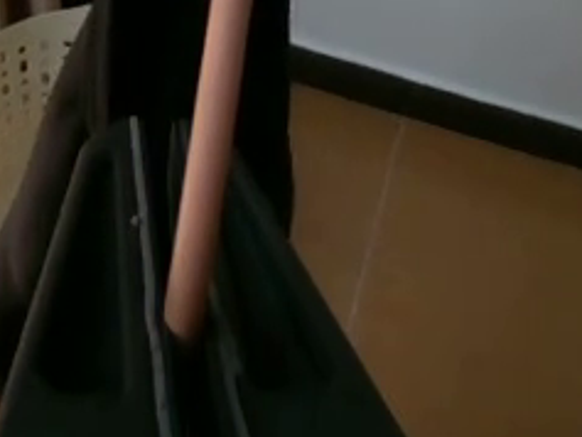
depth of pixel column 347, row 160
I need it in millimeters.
About 1492 mm.
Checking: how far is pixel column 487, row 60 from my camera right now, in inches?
Estimated at 57 in.
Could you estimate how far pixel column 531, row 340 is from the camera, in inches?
Its depth is about 53 in.
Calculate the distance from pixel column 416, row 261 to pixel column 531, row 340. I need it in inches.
My estimate is 8 in.
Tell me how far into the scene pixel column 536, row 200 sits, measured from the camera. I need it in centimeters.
153 cm, roughly.
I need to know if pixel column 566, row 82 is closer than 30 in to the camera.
Nope
